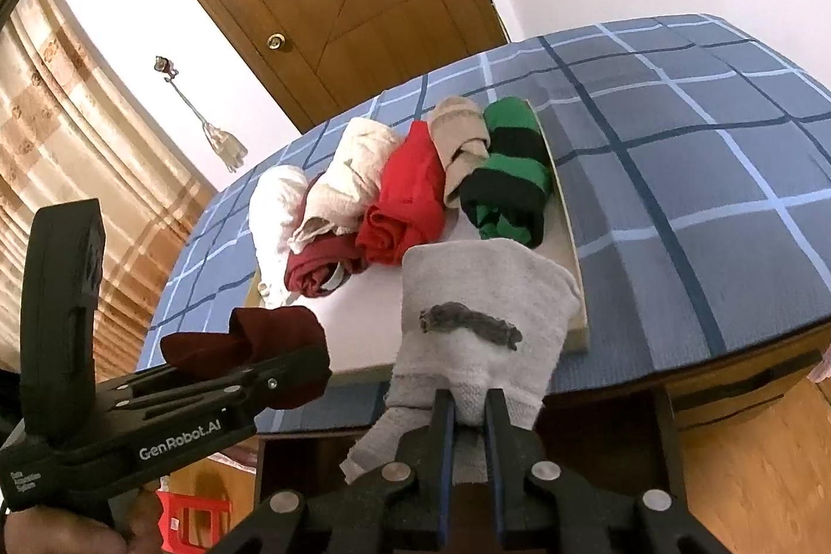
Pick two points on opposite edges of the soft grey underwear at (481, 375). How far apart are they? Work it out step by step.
Real span ~ 5.5 cm
Edges: (397, 351), (545, 394)
Apparent span = sqrt((545 - 397)**2 + (394 - 351)**2) = 154 px
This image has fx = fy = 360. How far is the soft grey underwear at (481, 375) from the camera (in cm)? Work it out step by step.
Depth = focal length * real span / apparent span = 360 * 5.5 / 154 = 12.9 cm
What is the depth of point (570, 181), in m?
0.27
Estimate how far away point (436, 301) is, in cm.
12.8
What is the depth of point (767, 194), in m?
0.19
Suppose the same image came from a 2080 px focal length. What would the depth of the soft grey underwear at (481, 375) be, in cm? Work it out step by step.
Depth = focal length * real span / apparent span = 2080 * 5.5 / 154 = 74.3 cm
